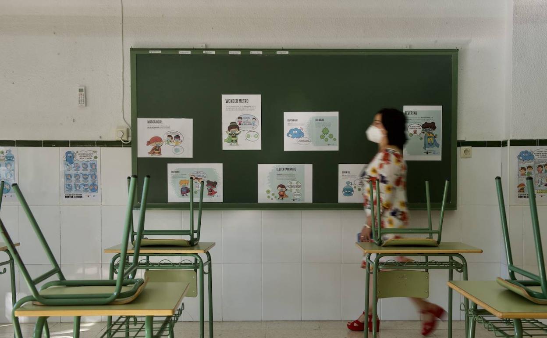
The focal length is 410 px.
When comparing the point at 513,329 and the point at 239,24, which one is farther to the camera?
the point at 239,24

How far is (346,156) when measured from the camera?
303 centimetres

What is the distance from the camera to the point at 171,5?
9.97ft

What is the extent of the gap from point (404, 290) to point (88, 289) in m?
1.84

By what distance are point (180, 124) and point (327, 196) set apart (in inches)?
47.7

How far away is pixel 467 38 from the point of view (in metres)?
3.06

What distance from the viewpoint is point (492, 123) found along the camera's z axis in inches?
120

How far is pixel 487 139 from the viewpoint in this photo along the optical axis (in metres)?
3.05

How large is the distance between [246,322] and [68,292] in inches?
78.1

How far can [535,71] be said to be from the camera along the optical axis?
2990 millimetres

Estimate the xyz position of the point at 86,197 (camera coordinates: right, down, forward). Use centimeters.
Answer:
(-140, 21, 306)

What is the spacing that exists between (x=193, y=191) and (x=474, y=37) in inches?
93.6

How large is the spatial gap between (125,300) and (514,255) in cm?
287

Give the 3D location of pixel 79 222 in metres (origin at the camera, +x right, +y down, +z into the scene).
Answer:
(-1.45, 0.40, 3.06)

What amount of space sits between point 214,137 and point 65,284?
5.94ft

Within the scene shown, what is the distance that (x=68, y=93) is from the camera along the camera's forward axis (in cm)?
305

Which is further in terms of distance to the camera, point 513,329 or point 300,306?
point 300,306

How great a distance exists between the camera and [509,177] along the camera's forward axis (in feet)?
9.81

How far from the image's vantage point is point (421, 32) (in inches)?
120

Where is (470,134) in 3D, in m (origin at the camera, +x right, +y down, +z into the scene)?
(1.47, -0.26, 3.06)

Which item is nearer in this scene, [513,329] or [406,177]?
[513,329]
